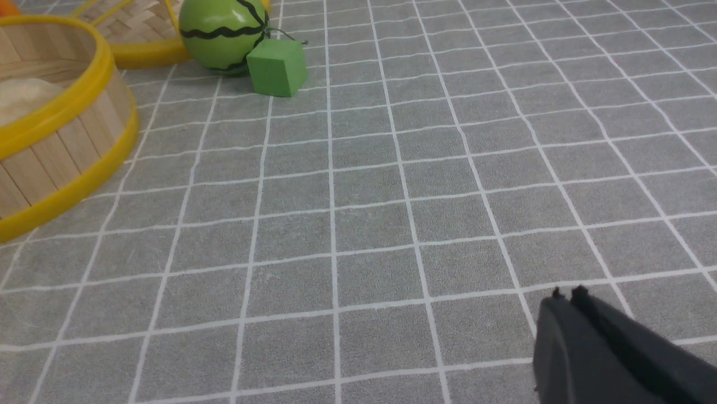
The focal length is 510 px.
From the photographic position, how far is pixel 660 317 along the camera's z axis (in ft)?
0.810

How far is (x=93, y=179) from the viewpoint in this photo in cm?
35.2

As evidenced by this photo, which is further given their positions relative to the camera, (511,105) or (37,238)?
(511,105)

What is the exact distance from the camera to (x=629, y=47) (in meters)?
0.448

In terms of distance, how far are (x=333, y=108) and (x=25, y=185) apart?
21.7cm

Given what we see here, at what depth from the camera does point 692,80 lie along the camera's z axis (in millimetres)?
405

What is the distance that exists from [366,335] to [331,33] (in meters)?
0.357

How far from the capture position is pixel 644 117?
0.371 meters

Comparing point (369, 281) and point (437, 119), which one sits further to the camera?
point (437, 119)

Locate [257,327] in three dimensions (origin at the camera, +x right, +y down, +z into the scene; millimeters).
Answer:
(-57, 60, 262)

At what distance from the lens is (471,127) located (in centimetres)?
37.7

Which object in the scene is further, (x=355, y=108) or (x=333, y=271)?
(x=355, y=108)

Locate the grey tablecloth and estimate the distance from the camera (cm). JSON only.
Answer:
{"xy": [369, 224], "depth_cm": 31.0}

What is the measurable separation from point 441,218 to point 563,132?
0.126 meters

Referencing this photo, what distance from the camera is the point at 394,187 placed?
333mm

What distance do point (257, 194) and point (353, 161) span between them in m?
0.069

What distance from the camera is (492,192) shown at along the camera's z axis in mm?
322

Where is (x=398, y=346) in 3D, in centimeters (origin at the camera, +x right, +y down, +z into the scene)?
(1.4, 6.5, 24.7)
